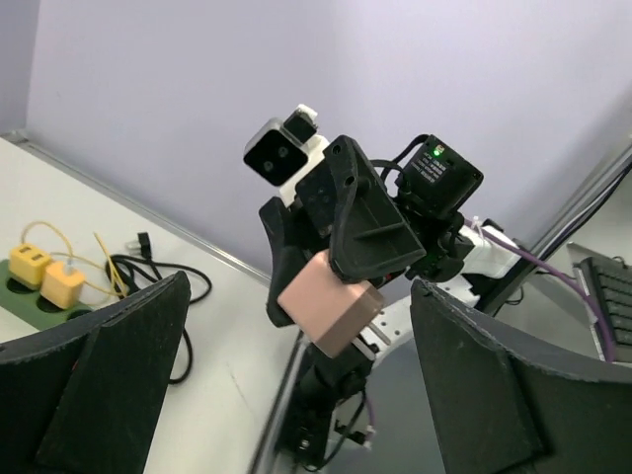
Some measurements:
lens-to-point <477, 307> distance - 58.6 cm.
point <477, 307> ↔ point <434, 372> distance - 51.6 cm.
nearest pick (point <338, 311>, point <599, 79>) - Point <338, 311>.
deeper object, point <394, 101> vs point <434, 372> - Point <394, 101>.
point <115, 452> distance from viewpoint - 9.5 cm.
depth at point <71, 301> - 47.9 cm.
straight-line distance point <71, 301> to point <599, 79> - 83.0 cm.
